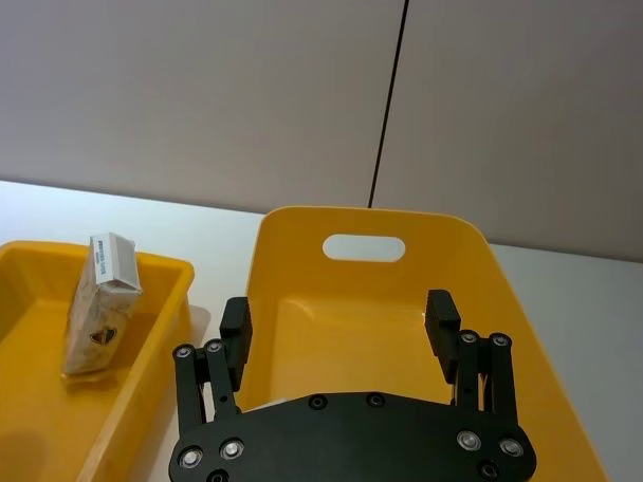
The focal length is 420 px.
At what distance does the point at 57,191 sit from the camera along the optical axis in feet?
1.801

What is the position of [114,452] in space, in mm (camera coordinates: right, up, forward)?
(-133, -137, 265)

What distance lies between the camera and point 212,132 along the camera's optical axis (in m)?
0.496

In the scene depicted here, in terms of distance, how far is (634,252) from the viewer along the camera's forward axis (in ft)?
1.768

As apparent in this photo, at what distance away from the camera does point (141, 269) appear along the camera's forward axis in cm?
37.6

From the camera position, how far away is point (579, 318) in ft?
1.536

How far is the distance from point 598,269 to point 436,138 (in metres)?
0.285

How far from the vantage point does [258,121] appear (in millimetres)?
481

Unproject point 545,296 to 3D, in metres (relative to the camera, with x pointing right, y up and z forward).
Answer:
(0.267, -0.066, 0.491)

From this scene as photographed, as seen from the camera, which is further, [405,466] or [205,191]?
[205,191]

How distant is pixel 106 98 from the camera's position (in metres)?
0.480

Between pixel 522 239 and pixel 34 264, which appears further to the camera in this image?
pixel 522 239

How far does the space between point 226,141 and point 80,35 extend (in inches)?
7.17

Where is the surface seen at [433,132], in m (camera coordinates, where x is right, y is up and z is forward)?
(0.125, 0.121, 0.466)

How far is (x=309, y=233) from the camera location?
395 millimetres

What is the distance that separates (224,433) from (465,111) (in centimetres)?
42.6

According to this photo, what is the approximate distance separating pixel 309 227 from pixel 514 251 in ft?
1.030

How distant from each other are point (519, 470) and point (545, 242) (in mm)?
520

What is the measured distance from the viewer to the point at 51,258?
1.235 feet

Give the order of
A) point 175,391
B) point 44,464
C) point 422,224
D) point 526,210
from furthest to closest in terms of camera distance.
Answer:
point 526,210
point 422,224
point 175,391
point 44,464

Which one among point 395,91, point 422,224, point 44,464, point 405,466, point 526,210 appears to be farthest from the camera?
point 526,210

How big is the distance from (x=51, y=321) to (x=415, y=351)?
35.3cm

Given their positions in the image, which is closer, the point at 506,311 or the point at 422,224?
the point at 506,311
